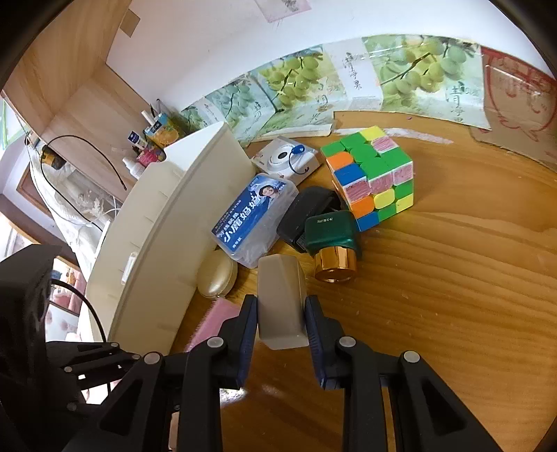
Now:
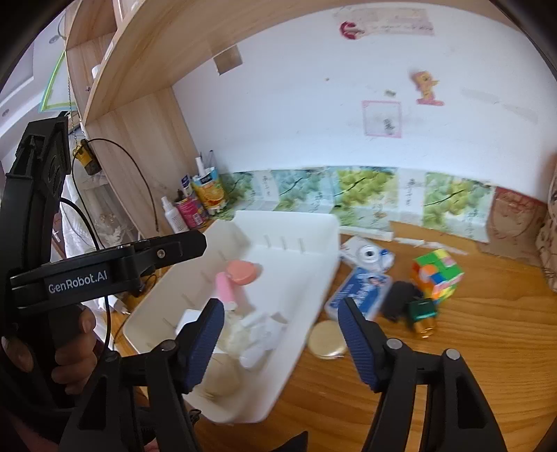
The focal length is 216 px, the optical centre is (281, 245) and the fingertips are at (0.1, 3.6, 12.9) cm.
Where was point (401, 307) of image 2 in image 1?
[300, 227]
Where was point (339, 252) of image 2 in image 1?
[251, 161]
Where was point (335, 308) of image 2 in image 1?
[216, 235]
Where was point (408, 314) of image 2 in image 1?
[304, 239]
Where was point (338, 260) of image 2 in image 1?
[251, 172]
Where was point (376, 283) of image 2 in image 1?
[269, 193]
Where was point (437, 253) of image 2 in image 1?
[365, 134]
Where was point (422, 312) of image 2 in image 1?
[323, 236]
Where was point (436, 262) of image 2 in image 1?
[355, 147]
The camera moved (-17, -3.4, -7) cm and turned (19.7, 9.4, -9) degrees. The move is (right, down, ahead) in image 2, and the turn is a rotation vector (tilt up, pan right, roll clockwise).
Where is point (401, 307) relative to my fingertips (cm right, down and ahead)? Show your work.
Match in image 1: (300, 227)
Lens distortion: too large to triangulate
Depth ≈ 23.7 cm
Right of the camera ≈ 15.3 cm
Down from the camera ≈ 7.9 cm
Offset = (right, down, depth) - fingertips = (15.3, 7.9, 23.7) - (0.1, 3.6, 12.9) = (15.2, 4.3, 10.8) cm
Between the fingers? no
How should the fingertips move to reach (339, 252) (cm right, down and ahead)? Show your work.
Match in image 1: (251, 161)
Lens distortion: small
Corrected for the turn = (251, 161) rotated by (-19.7, -9.4, 9) degrees = (225, 232)
Shift in x = 225 - 339 = -114 px
Pixels from centre = 225 - 281 = -56 px
Depth = (focal length * move right - pixels from centre * move ahead) / shift = (216 * (-17) - (-56) * (-7)) / (-114) = (-3672 - 392) / (-114) = -4064 / (-114) = 35.6 cm
Right of the camera ≈ 9.7 cm
Down from the camera ≈ 1.1 cm
Offset = (right, down, depth) - fingertips = (9.7, 1.1, 35.6) - (0.1, 3.6, 12.9) = (9.6, -2.5, 22.7) cm
Between the fingers? no
